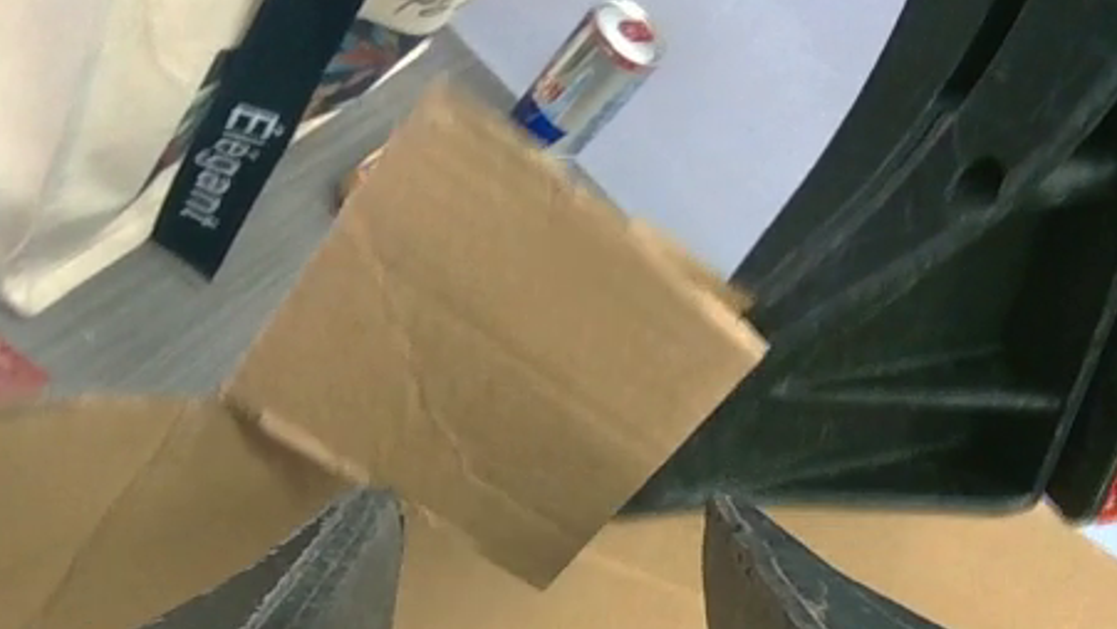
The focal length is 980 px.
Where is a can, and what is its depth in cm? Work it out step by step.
Location: (612, 50)
Edge pixels: (560, 51), (624, 102)
Span in the image = √((624 - 560)² + (102 - 51)²) = 82 px
Real span ≈ 4.9 cm
Depth = focal length · real span / span in the image = 980 · 4.9 / 82 = 58.6 cm
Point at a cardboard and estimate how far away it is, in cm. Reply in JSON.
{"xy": [494, 350], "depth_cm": 14.9}
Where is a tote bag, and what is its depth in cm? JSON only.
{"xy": [80, 8], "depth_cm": 34.4}
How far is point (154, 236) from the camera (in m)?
0.48
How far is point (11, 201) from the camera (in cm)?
39.6
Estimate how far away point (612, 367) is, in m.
0.15
